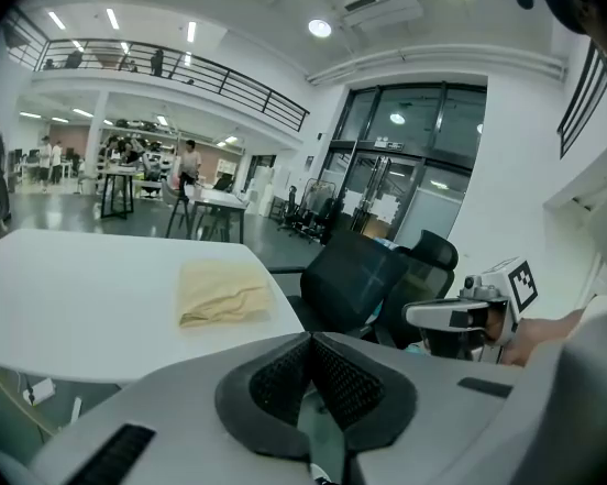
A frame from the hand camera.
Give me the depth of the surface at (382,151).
About 126.4 inches.
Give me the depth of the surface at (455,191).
About 87.0 inches.
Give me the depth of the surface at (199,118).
About 150.0 inches.
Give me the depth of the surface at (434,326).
About 5.9 inches.
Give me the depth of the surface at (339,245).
About 38.4 inches.
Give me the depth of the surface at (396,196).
About 118.3 inches.
